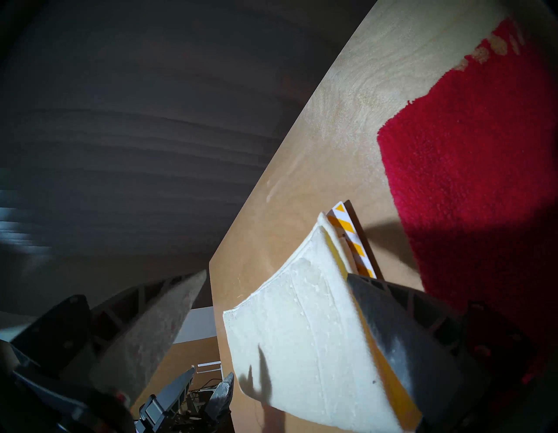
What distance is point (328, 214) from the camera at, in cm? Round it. roughly 19 centimeters
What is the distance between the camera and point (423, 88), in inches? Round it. roughly 5 inches
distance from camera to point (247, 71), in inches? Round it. roughly 27 inches
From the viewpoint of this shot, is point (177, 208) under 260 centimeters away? yes
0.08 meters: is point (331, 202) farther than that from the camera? yes
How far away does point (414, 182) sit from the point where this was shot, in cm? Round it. roughly 10 centimeters
